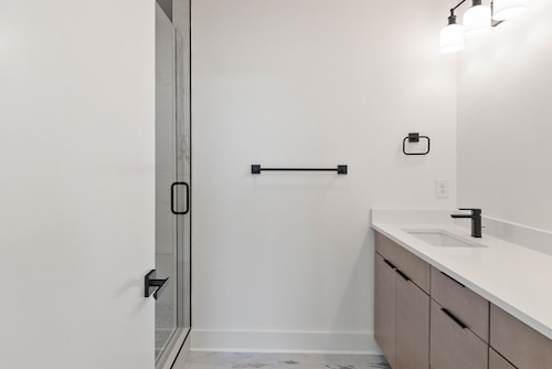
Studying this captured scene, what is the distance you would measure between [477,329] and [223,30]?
217cm

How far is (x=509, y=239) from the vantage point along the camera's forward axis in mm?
1905

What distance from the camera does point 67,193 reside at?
2.06 ft

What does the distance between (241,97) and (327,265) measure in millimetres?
1286

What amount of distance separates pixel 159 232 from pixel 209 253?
1.69ft

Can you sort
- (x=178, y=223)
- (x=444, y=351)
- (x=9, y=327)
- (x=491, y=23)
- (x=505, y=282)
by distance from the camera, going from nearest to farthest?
(x=9, y=327) → (x=505, y=282) → (x=444, y=351) → (x=491, y=23) → (x=178, y=223)

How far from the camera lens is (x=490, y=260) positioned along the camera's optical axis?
153cm

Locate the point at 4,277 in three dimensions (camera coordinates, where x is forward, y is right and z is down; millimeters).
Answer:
(487, -377, 129)

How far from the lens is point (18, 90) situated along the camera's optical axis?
19.6 inches

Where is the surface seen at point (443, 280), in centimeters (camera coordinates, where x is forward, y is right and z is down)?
(148, 66, 38)

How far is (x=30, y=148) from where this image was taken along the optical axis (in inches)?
20.7

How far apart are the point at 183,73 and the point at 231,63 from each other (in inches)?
12.9

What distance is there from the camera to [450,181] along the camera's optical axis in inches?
97.0

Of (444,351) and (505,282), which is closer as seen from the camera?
(505,282)

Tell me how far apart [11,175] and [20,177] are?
2cm

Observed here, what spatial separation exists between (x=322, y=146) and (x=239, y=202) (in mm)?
689

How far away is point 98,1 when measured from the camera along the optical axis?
72 cm

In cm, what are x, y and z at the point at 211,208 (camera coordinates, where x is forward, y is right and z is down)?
(245, -45, 16)

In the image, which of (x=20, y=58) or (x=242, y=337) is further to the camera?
(x=242, y=337)

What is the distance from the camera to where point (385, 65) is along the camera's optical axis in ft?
7.91

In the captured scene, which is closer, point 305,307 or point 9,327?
point 9,327

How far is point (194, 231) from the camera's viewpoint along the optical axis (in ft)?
8.05

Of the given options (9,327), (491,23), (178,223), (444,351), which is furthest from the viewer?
(178,223)
